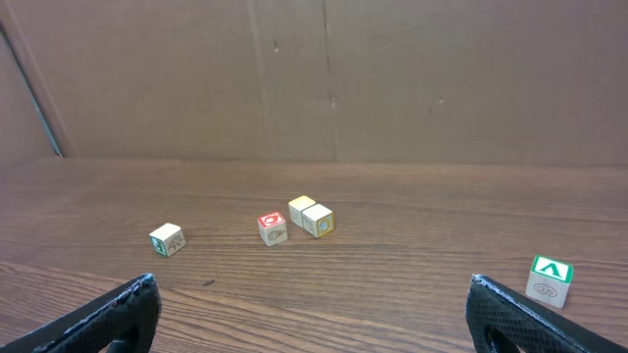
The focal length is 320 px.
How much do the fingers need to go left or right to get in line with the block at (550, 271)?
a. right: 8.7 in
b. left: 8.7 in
a
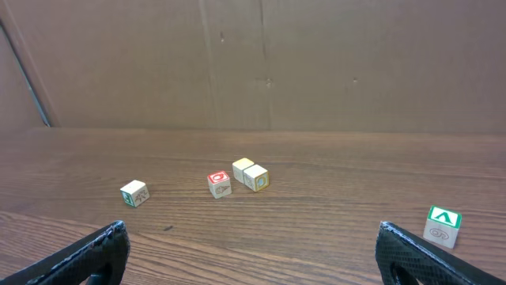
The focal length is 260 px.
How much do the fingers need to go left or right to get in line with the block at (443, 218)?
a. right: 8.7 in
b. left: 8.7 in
a
